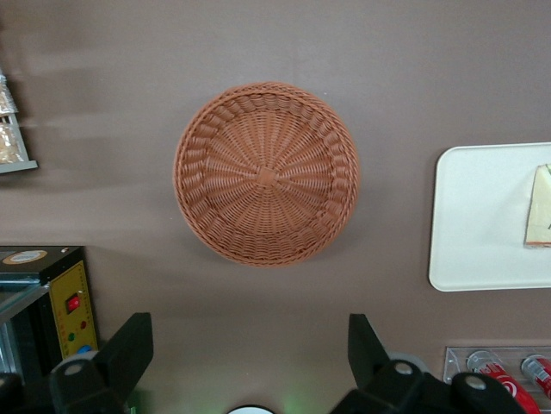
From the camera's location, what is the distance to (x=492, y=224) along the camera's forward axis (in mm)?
590

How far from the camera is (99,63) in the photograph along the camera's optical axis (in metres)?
0.543

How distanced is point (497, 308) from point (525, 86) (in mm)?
397

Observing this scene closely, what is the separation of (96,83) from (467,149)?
629 millimetres

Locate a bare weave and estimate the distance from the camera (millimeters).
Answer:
[266,172], 570 millimeters

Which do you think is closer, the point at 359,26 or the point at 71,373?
the point at 71,373

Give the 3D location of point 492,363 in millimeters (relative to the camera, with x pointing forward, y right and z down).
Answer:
(627, 406, 287)

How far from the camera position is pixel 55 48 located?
53.9 cm

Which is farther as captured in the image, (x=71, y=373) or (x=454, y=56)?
(x=454, y=56)

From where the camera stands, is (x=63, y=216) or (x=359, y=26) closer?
(x=359, y=26)

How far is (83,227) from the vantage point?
61.4 cm

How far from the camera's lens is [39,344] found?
20.77 inches

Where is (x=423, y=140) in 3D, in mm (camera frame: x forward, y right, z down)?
(559, 244, -120)

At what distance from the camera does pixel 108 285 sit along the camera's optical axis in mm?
642

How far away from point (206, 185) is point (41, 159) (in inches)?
11.70

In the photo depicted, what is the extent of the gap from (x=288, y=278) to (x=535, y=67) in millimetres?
534

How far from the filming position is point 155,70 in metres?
0.543

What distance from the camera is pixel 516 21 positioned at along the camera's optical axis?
20.17 inches
